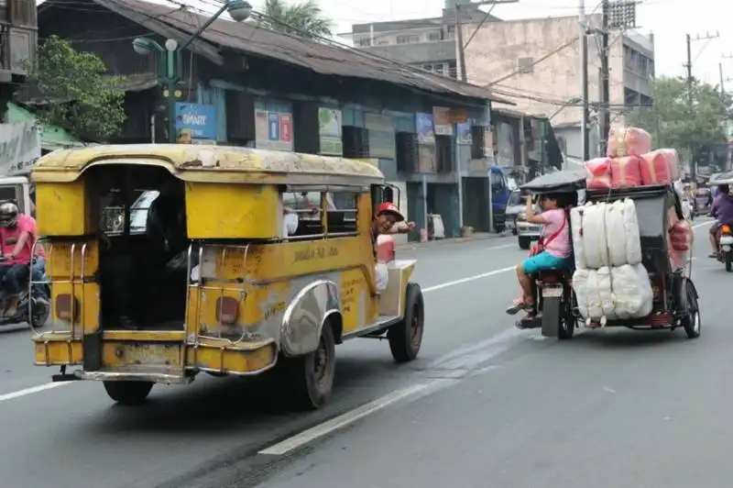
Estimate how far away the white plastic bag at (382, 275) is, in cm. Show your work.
Edges: (381, 262), (382, 291)
Physical size: about 27.9 cm
Size in the image = sqrt((382 - 381)^2 + (291 - 262)^2) = 29 px
Focal length: about 1060 px
Distance from the camera = focal length * physical size / size in the image = 1060 * 27.9 / 29 = 1019.8 cm
